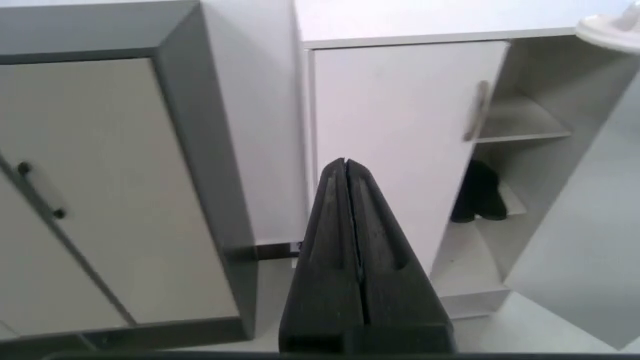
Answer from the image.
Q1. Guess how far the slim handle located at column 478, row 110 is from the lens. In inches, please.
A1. 19 in

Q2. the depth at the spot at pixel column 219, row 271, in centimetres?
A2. 67 cm

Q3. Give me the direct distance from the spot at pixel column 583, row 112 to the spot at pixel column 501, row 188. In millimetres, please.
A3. 259 mm

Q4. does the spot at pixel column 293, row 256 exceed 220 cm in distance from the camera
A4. no

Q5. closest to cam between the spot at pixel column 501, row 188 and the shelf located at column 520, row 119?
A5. the shelf located at column 520, row 119

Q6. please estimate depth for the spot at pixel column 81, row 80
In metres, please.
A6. 0.39 m

